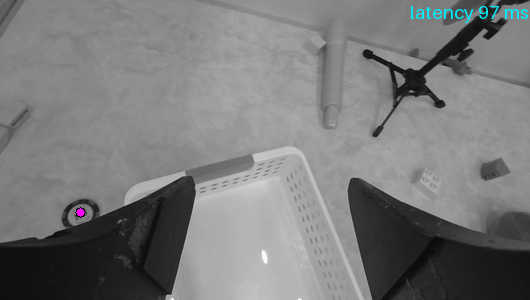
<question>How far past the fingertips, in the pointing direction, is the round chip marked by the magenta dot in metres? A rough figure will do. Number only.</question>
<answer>0.07</answer>
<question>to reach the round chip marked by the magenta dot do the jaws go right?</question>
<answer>nope</answer>
